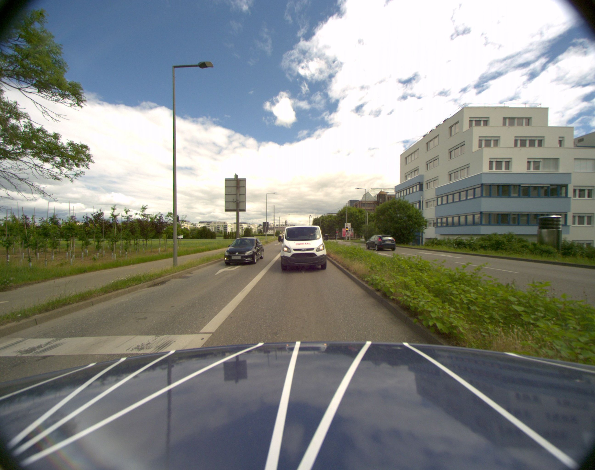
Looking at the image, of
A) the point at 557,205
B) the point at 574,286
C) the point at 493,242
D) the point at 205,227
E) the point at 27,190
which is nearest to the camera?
the point at 574,286

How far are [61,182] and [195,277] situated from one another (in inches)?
290

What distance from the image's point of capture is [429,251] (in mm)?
18388

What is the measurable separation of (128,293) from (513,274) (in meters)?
13.3

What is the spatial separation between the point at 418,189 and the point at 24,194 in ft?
176

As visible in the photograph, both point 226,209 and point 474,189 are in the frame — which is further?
point 474,189

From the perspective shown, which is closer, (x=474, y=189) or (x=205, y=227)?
(x=474, y=189)

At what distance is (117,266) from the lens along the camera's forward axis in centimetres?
1402

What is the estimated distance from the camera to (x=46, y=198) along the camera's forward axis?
8.82 metres

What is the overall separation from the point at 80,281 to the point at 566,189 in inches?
1947

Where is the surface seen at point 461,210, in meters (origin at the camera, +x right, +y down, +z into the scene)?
(23.82, -3.87, 30.47)

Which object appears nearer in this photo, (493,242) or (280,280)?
(280,280)

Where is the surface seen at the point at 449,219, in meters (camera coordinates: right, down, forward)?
(26.09, -3.06, 36.11)

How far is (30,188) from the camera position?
28.5 feet

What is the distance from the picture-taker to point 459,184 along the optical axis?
3089cm

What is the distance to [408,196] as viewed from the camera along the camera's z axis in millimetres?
44872

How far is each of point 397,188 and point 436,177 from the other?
12.9m

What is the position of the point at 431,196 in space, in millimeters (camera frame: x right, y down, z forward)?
(24579, -7507, 38600)

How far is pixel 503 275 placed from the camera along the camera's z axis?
7.83 meters

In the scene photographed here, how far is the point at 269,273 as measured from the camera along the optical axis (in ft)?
29.7

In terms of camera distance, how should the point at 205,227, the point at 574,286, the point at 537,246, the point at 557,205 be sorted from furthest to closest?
the point at 205,227 > the point at 557,205 > the point at 537,246 > the point at 574,286

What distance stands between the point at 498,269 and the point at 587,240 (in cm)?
3604

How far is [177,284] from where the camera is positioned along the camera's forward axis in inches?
290
